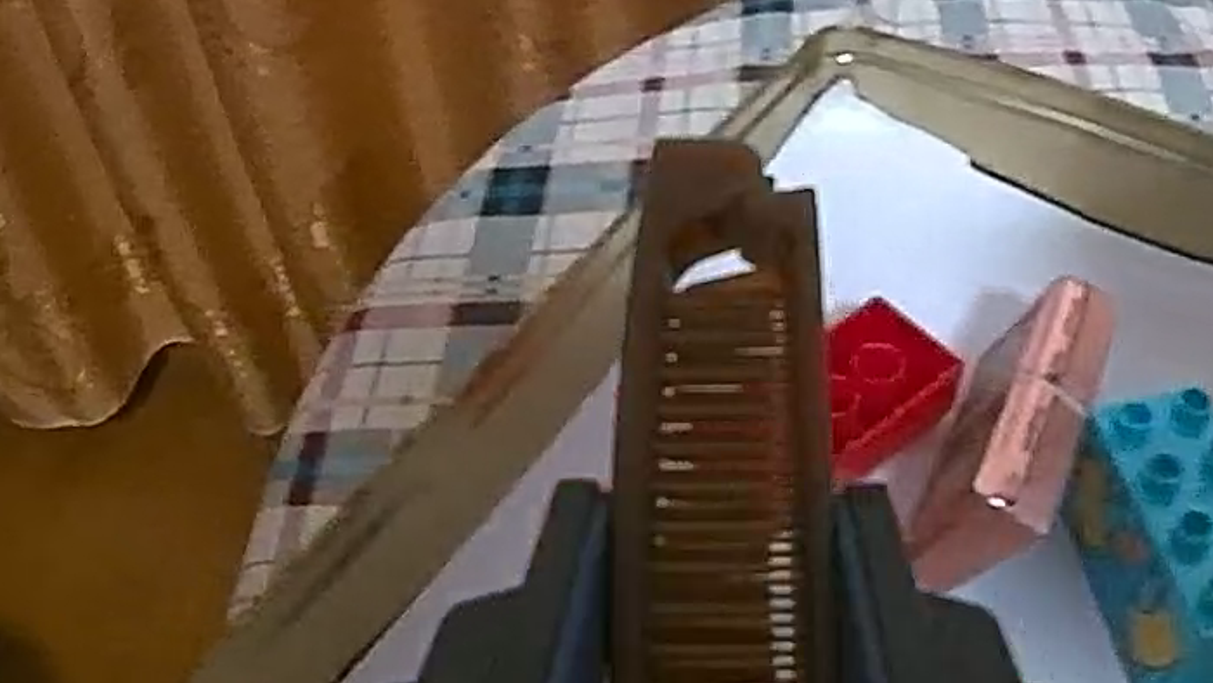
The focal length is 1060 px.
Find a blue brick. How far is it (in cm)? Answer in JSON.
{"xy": [1198, 553], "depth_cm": 19.2}
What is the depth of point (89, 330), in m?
0.916
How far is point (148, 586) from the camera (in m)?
0.862
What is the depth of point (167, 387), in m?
1.017
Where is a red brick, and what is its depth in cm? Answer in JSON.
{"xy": [889, 380], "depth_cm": 25.3}
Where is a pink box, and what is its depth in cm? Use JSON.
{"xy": [1016, 432], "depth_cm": 21.6}
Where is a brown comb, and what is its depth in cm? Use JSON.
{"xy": [725, 451], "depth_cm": 11.9}
